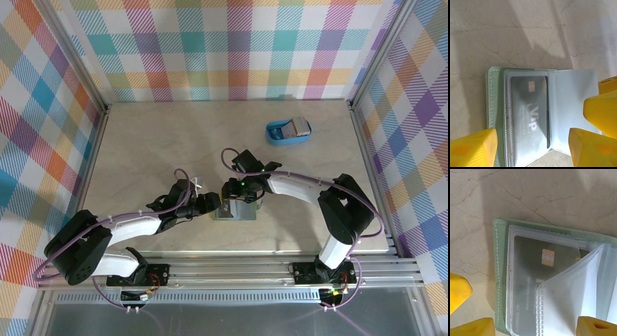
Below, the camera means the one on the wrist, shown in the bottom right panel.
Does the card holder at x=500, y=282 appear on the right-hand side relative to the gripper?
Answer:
No.
